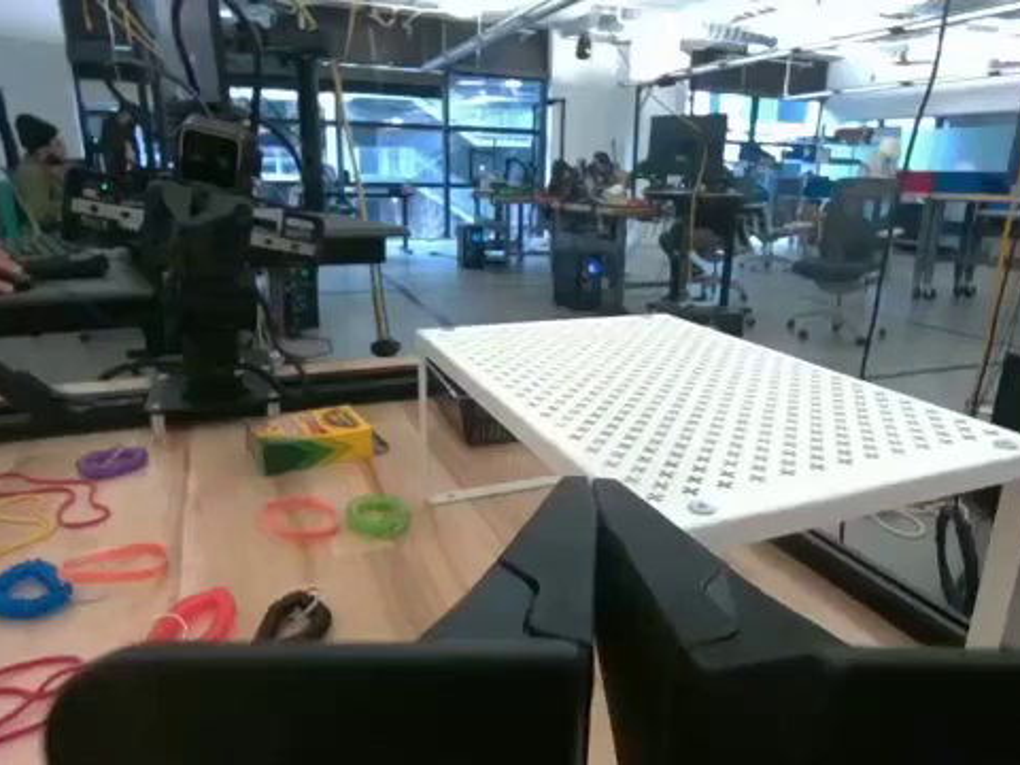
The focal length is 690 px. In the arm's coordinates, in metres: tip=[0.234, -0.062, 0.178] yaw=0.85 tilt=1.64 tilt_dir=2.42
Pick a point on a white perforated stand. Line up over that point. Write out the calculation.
White perforated stand: pixel (768, 447)
Spot straight below the gripper: below the image
Error right in the image ≈ 0.096 m
Error up in the image ≈ 0.188 m
Image right, in the arm's axes = (cos(yaw), sin(yaw)) = (cos(0.85), sin(0.85)) = (0.660, 0.751)
Image up, in the arm's axes = (-sin(yaw), cos(yaw)) = (-0.751, 0.660)
Move = error right × image right + error up × image up = 0.096 × (0.660, 0.751) + 0.188 × (-0.751, 0.660) = (-0.078, 0.196) m
New position = tip + move = (0.234, -0.062) + (-0.078, 0.196) = (0.156, 0.134) m
Distance to move = √((-0.078)² + 0.196²) = 0.211 m
Already lined up (within 0.02 m)? 0.211 ≥ 0.02, so no
